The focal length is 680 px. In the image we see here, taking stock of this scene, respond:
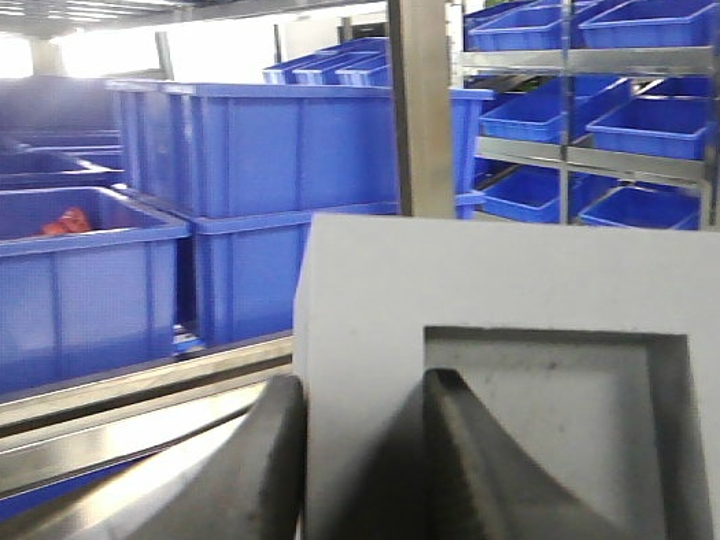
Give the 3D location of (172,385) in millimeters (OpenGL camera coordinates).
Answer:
(-213, -131, -780)

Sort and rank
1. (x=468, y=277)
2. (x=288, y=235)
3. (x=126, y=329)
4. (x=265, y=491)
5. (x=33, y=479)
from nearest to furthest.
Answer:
(x=265, y=491)
(x=468, y=277)
(x=33, y=479)
(x=126, y=329)
(x=288, y=235)

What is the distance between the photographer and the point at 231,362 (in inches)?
32.11

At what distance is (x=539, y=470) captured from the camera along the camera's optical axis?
87 millimetres

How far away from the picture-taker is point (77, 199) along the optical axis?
3.350 feet

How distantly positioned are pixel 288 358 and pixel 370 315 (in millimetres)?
755

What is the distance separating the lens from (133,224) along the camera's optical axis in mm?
909

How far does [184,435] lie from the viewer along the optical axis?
0.754 meters

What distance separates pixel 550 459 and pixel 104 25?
6.761 feet

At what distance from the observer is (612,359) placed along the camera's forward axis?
13.8cm

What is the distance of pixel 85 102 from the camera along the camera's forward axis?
2.053m

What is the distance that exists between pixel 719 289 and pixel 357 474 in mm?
75

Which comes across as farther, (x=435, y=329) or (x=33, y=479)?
(x=33, y=479)

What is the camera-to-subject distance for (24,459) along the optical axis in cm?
66.6

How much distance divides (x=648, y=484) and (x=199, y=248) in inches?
29.41

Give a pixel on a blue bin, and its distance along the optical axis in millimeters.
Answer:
(50, 291), 726 millimeters

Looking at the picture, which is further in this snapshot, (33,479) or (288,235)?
(288,235)

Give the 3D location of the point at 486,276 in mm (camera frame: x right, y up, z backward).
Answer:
(22, -1, -120)
